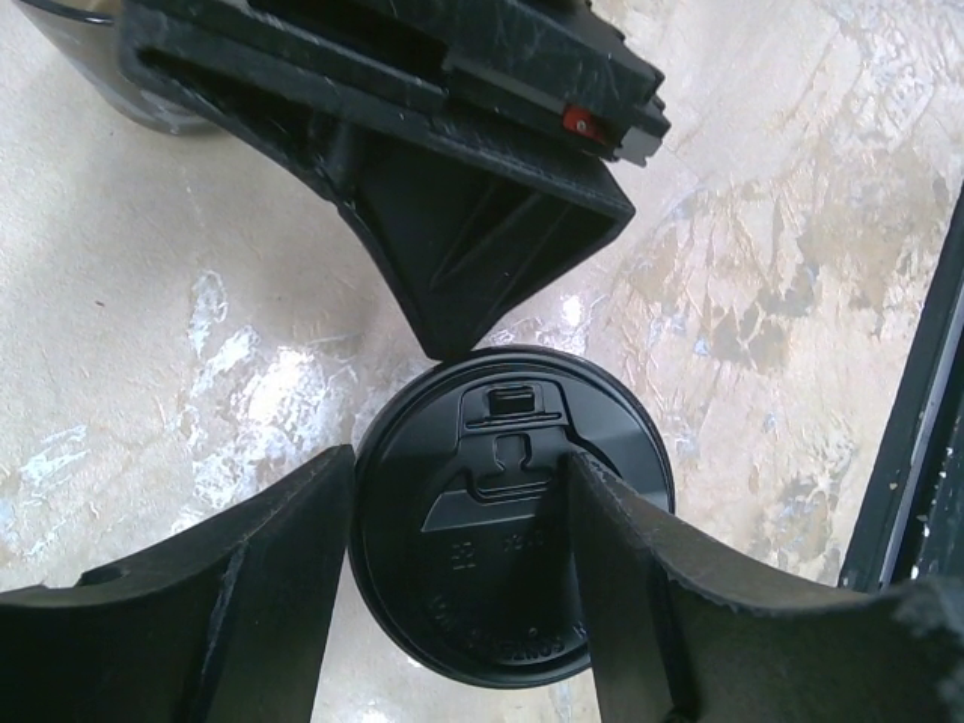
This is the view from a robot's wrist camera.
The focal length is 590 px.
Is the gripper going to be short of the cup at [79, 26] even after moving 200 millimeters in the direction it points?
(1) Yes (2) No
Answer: 2
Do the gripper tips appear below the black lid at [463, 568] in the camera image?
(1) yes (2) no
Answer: 2
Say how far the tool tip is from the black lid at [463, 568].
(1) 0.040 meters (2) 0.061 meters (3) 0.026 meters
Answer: 3
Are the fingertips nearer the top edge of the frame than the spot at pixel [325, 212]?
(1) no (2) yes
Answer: 1
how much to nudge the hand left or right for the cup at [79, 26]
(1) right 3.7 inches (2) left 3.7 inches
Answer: 2
